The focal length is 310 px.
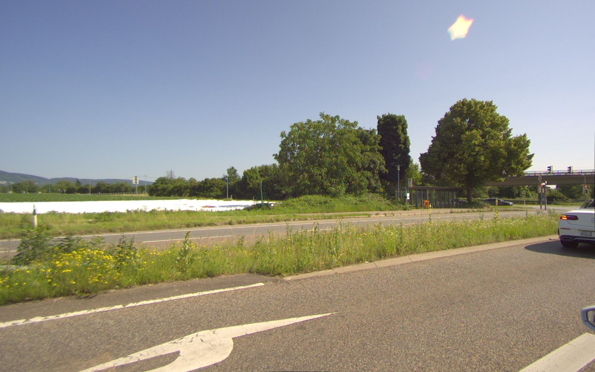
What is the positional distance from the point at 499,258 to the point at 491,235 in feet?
8.51

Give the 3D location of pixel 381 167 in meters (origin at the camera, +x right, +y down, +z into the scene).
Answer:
(10.54, -2.52, 39.26)

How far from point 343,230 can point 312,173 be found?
23.2 m

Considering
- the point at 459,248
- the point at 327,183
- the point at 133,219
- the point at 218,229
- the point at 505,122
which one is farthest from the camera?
the point at 505,122

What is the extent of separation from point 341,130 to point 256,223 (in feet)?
66.6

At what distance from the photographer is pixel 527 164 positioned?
39045mm

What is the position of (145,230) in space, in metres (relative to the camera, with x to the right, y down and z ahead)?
(-6.54, 1.71, 12.93)

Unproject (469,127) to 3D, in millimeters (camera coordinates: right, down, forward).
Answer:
(22143, -7601, 39826)

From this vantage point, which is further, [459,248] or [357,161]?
[357,161]

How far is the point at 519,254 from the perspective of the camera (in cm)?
708

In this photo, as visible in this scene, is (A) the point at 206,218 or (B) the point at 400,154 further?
(B) the point at 400,154

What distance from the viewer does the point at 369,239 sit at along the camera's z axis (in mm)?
7100

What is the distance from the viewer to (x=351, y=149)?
110 ft

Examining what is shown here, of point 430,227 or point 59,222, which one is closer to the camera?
point 430,227

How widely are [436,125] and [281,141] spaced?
80.6 ft

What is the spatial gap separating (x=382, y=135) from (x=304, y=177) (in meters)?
17.1

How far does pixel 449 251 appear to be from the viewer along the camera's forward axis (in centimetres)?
728

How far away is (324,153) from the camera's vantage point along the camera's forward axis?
109ft

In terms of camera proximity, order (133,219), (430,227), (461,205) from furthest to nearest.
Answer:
(461,205) > (133,219) > (430,227)

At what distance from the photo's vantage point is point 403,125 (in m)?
43.3

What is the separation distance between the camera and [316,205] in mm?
27364

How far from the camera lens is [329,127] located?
108ft

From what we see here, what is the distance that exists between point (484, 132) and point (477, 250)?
39.1 m
